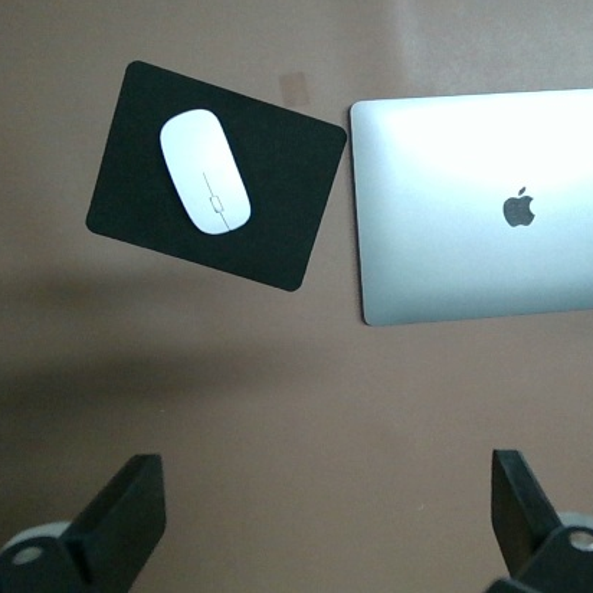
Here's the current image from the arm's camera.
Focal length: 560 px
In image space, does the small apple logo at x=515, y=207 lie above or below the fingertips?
above
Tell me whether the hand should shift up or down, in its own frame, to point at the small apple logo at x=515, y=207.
up
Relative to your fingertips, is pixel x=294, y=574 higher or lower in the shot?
lower
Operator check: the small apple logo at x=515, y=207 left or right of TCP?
right
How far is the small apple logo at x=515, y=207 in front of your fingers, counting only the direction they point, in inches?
14.6
